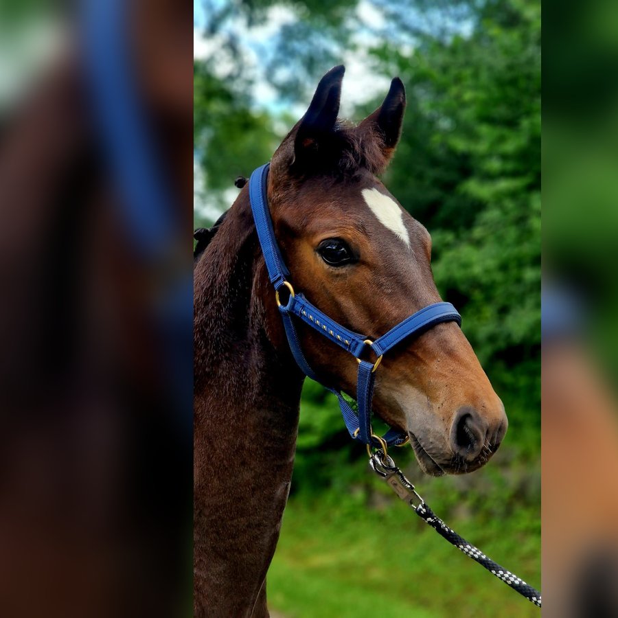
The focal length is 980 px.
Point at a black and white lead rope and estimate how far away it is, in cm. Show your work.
Location: (442, 528)
Edge pixels: (370, 459), (541, 605)
Size in pixels = √((541 - 370)² + (605 - 459)²) = 225 px
Actual size ≈ 30.0 cm
Distance from the camera = focal length × actual size / size in pixels = 980 × 30.0 / 225 = 130.7 cm
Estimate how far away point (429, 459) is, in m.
1.271
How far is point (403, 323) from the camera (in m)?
1.279
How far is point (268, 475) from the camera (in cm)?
137.6
